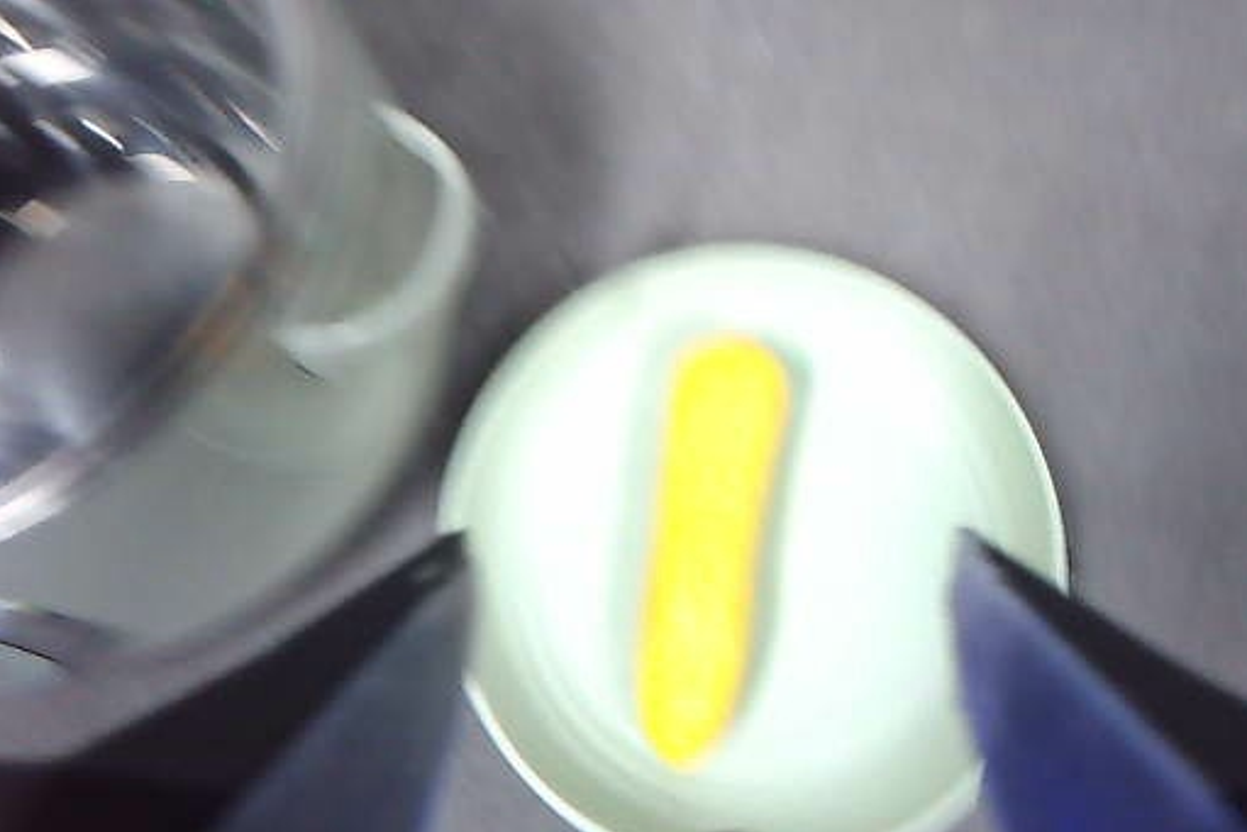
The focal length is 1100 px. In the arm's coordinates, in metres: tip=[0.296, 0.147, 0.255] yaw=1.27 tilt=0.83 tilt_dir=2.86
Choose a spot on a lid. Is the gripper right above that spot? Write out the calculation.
Lid: at (106, 179)
Spot straight below the gripper: (720, 762)
Error right in the picture: about -0.223 m
Error up in the picture: about 0.193 m
Picture right, in the arm's axes = (cos(yaw), sin(yaw)) = (cos(1.27), sin(1.27)) = (0.296, 0.955)
Picture up, in the arm's axes = (-sin(yaw), cos(yaw)) = (-0.955, 0.296)
Move = error right * picture right + error up * picture up = -0.223 * (0.296, 0.955) + 0.193 * (-0.955, 0.296) = (-0.250, -0.156) m
New position = tip + move = (0.296, 0.147) + (-0.250, -0.156) = (0.046, -0.009) m
Distance to move = sqrt((-0.250)^2 + (-0.156)^2) = 0.295 m
Lined up (within 0.02 m)? 0.295 >= 0.02, so no
